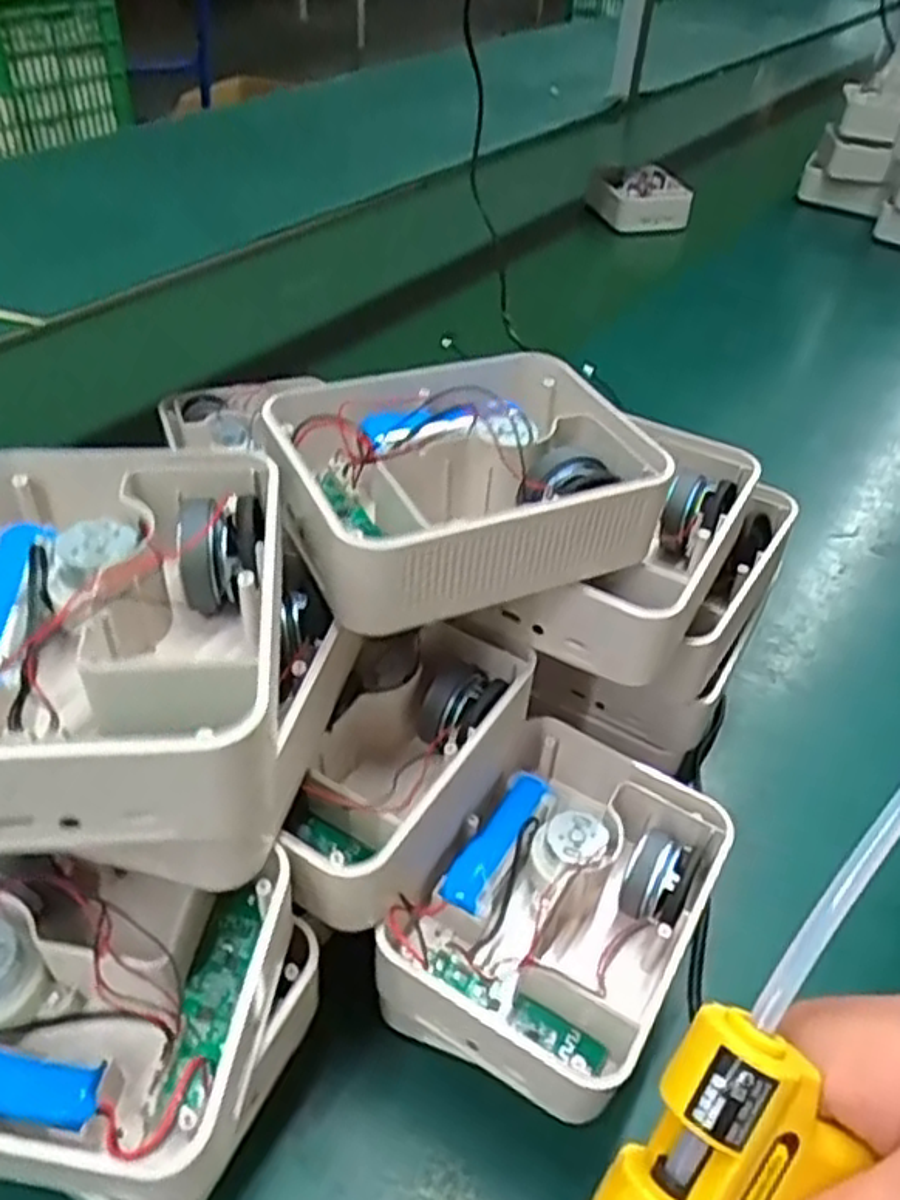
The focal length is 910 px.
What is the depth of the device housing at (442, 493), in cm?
33.4
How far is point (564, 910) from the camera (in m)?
0.332
